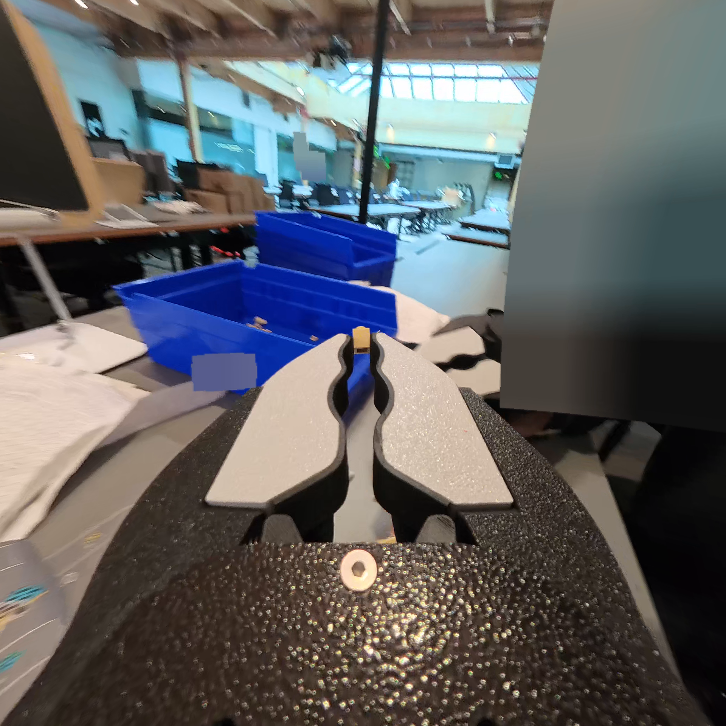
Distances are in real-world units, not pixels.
The segment joining pixel (x=340, y=69) and pixel (x=323, y=448) has a length of 6.63 m.
Measured from the camera, pixel (x=502, y=28) is 4.05 m away.
Depth-wise, of pixel (x=343, y=0) and pixel (x=323, y=448), the nearer is pixel (x=323, y=448).
The distance separating pixel (x=551, y=444) and pixel (x=502, y=28) is roughly 6.09 m.
Straight-line distance, pixel (x=443, y=269) to pixel (x=343, y=0): 5.57 m.
